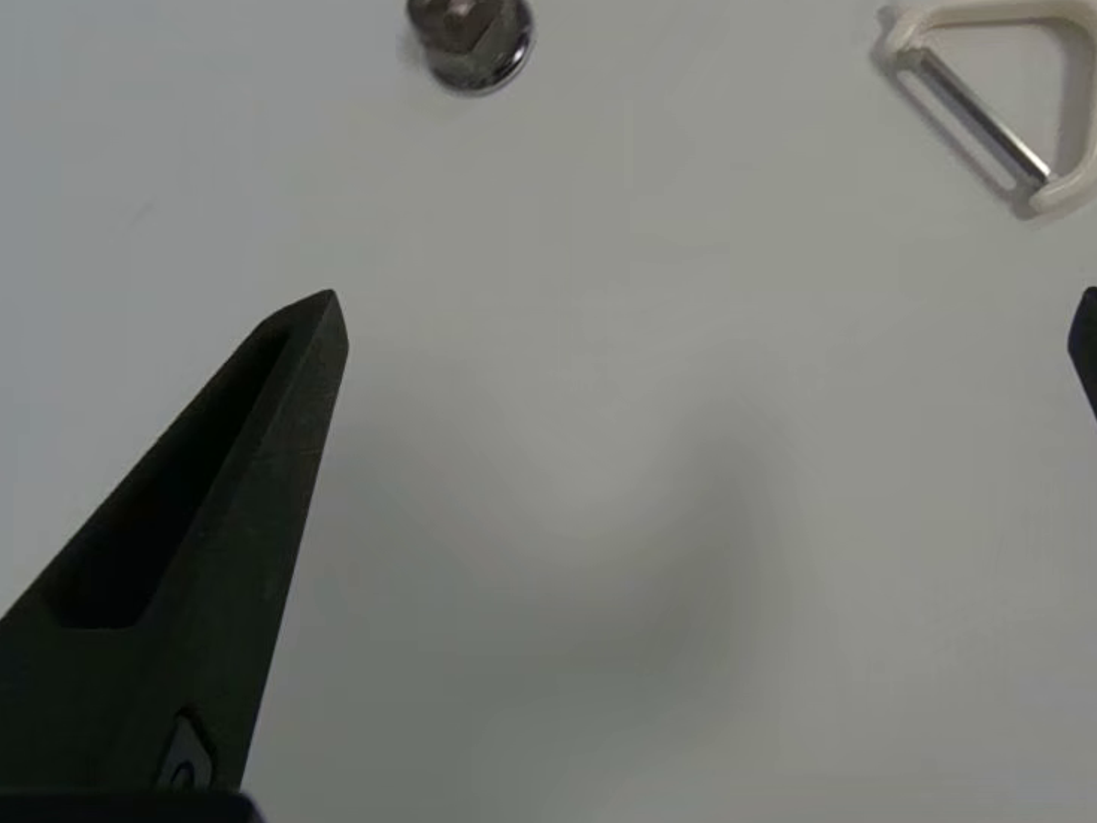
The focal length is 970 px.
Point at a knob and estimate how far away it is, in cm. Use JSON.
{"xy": [469, 26], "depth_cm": 27.2}
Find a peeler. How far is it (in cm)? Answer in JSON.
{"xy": [1052, 67], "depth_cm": 24.8}
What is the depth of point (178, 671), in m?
0.073
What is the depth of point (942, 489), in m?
0.246
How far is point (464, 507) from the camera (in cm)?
27.9
